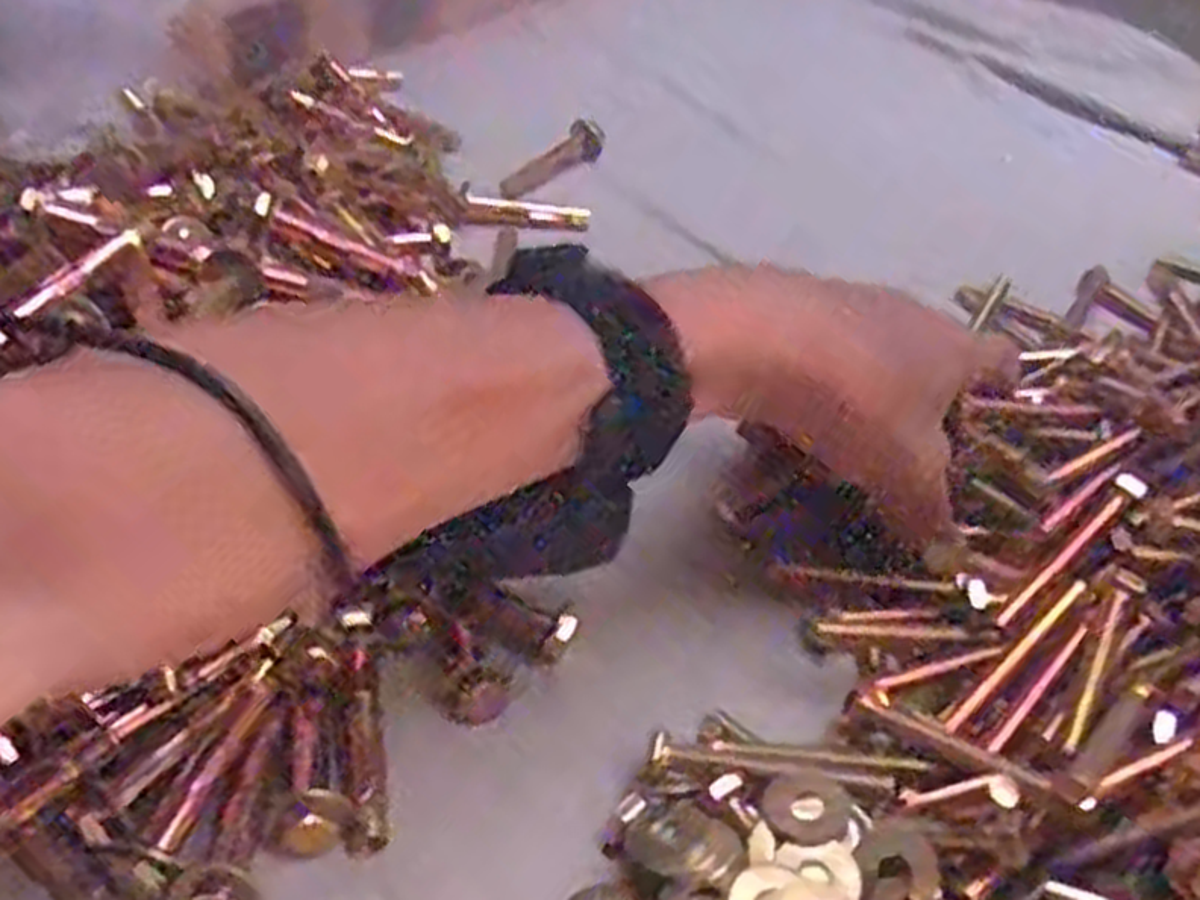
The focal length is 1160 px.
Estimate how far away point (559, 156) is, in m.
0.560
